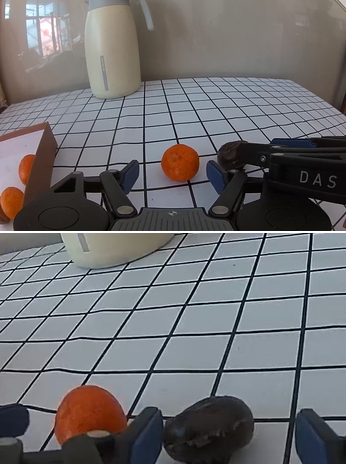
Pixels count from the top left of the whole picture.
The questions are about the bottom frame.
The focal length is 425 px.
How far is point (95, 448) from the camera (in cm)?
8.8
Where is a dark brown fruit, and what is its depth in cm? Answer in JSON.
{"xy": [208, 434], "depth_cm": 17.5}
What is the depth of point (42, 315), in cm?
37.6
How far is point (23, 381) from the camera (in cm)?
28.9
